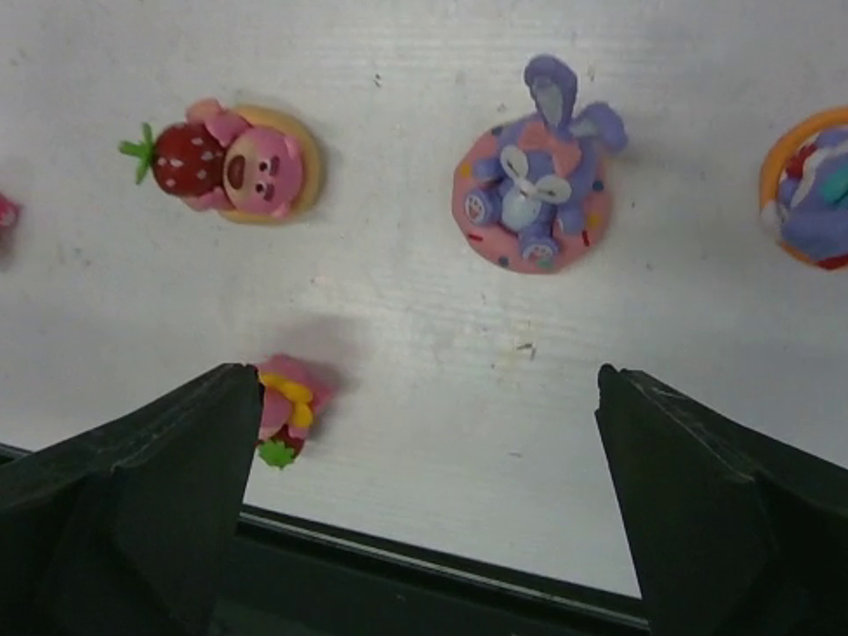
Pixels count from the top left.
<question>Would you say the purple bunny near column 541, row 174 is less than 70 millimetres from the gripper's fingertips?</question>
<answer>Nope</answer>
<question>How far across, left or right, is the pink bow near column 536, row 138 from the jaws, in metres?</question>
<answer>0.038 right</answer>
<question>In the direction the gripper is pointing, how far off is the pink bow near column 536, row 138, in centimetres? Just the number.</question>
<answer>9.4</answer>
